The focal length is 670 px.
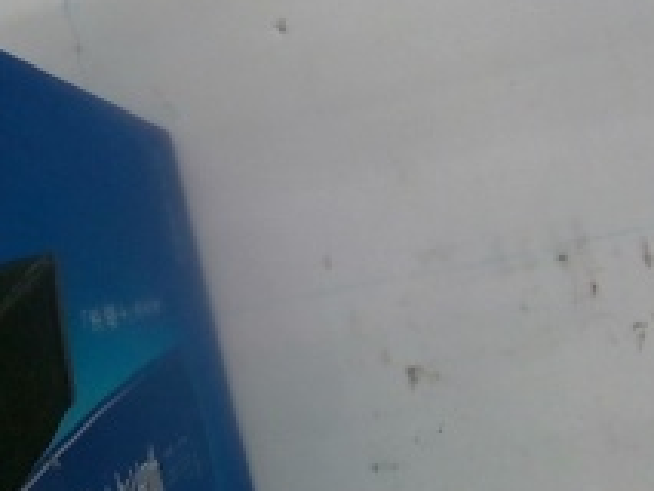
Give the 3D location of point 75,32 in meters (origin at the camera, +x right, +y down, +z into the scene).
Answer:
(-0.113, -0.096, 0.291)

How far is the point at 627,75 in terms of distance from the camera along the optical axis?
0.267 meters

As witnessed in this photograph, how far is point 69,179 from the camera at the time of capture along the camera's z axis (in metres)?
0.187

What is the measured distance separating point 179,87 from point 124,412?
154mm

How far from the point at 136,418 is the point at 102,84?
0.163 metres

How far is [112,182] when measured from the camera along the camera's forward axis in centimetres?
21.5

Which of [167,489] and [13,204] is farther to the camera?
[167,489]

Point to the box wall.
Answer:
(78, 329)

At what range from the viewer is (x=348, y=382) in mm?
282

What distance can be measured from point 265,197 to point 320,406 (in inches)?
3.62

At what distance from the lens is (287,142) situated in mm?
282

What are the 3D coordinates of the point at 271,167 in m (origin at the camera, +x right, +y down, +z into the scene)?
(-0.024, -0.034, 0.283)

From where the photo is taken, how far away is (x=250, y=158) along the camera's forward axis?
0.284 metres

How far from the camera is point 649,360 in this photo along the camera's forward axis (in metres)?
0.268

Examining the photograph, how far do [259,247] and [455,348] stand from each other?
0.092 meters

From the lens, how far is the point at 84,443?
0.534 feet

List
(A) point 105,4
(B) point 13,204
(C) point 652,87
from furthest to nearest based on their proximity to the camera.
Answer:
(A) point 105,4 > (C) point 652,87 > (B) point 13,204
